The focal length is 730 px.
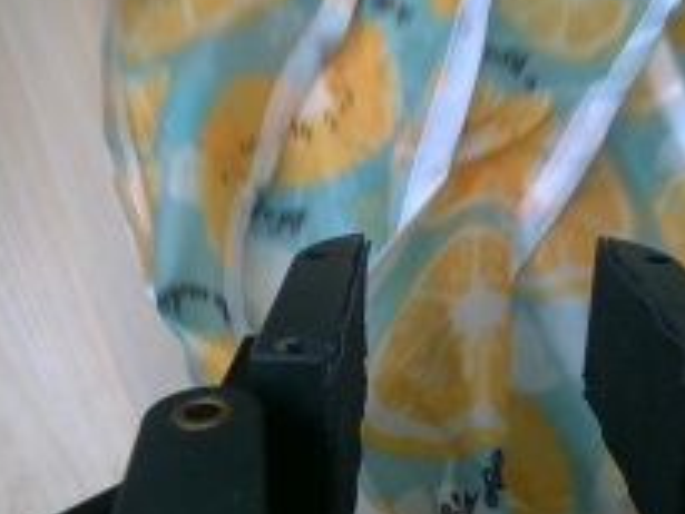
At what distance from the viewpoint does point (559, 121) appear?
158 mm

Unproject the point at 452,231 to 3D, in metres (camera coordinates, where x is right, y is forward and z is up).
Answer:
(0.023, 0.149, 0.005)

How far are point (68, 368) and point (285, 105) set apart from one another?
10.3 centimetres

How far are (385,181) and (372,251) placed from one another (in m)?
0.016

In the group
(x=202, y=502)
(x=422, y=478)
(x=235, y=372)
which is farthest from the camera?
(x=422, y=478)

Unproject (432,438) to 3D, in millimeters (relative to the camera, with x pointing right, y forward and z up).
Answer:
(18, 142, -36)

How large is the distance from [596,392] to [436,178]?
0.211 ft

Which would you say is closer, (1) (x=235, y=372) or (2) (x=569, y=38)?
(1) (x=235, y=372)

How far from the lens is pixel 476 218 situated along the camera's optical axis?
0.151 metres

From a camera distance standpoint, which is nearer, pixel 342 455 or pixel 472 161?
pixel 342 455

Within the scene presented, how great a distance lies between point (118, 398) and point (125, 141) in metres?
0.081

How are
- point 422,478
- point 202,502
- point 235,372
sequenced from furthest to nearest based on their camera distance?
point 422,478 → point 235,372 → point 202,502

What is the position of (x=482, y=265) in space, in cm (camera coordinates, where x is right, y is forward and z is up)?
(2.9, 14.8, -0.2)

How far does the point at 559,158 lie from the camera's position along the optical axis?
0.155m

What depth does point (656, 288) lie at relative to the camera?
3.20 inches

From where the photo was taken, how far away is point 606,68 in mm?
159

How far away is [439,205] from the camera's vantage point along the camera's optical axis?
0.487 feet

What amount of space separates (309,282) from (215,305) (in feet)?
0.161

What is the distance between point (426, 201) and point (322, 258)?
2.24 inches

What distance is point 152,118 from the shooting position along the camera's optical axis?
0.505ft

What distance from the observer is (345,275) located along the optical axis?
0.089m

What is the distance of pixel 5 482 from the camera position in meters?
0.202

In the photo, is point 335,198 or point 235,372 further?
point 335,198
